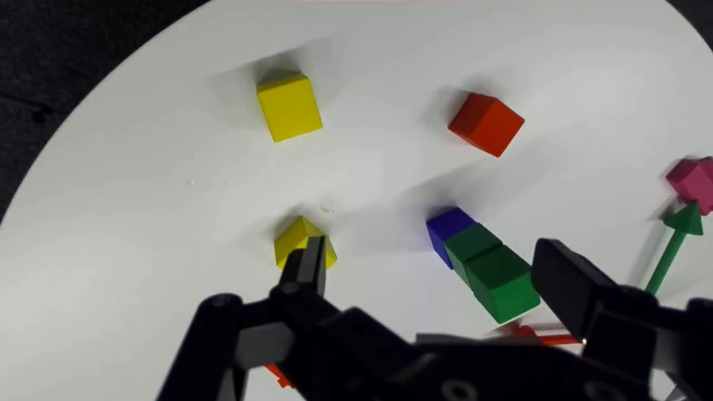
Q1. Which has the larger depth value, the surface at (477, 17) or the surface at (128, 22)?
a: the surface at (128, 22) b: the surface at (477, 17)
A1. a: the surface at (128, 22)

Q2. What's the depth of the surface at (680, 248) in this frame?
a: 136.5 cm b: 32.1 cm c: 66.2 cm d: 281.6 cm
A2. c: 66.2 cm

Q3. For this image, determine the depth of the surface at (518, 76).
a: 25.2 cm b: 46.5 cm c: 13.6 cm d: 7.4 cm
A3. b: 46.5 cm

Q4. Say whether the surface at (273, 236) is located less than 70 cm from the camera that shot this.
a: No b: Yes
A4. b: Yes

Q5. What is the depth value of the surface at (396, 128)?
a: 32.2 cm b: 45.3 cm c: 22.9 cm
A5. b: 45.3 cm

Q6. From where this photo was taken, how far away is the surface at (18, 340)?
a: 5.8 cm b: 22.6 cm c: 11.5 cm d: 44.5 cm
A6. d: 44.5 cm

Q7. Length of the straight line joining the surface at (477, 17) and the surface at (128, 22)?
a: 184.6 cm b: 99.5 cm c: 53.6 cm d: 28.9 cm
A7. b: 99.5 cm

